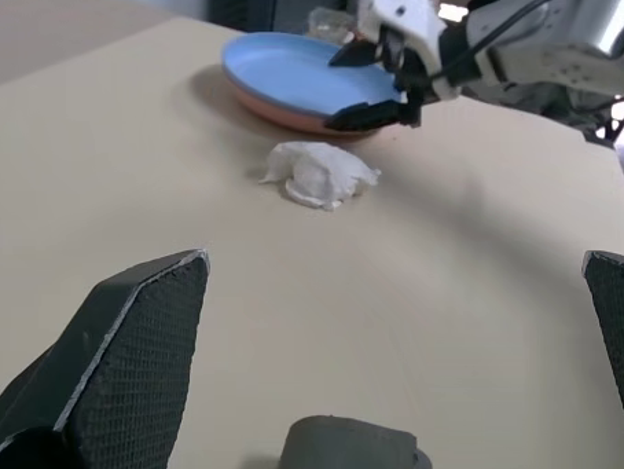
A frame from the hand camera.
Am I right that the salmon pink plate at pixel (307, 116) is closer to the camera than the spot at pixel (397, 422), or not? No
